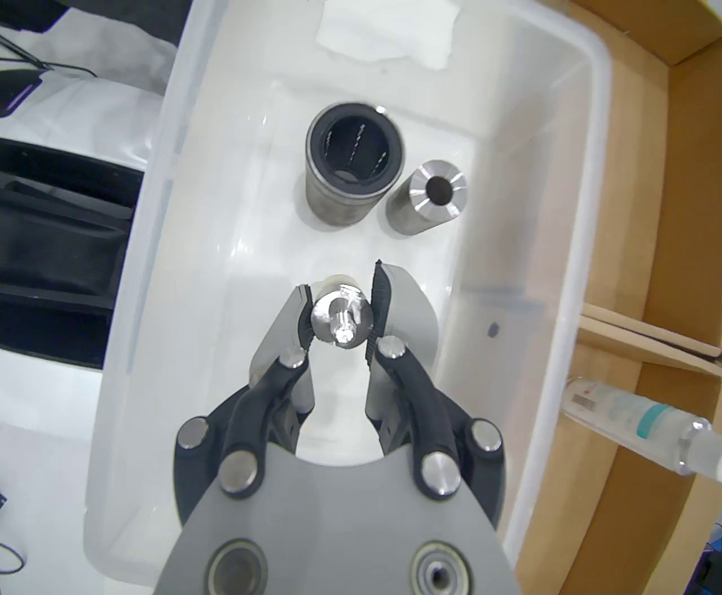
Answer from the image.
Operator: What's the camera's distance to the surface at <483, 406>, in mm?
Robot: 162 mm
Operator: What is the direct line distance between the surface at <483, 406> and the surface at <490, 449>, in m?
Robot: 0.113 m
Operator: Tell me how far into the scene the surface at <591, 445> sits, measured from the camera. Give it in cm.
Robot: 24.3 cm
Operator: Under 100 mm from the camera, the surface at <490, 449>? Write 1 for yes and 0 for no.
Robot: 1
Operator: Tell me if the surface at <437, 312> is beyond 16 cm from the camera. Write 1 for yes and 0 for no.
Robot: 1
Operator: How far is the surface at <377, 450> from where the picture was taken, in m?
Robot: 0.215 m
